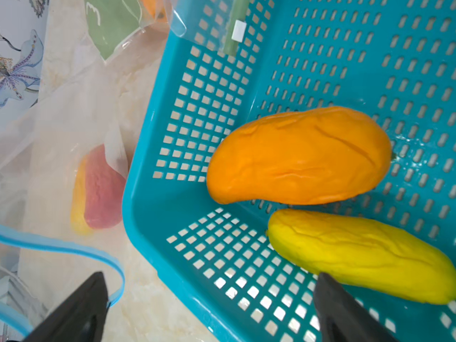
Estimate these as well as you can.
[request] Is the orange mango at (298, 156) on the gripper's line, within 27 mm? (yes/no)
[reply] No.
[request] If I wanted my jaws lined up with the yellow mango at (361, 256), how far would I slide sideways? Measure in mm.
[reply] 99 mm right.
[request] How far forward of the tool tip is the yellow mango at (361, 256), along the tool axis? Measure in mm.
[reply] 54 mm.
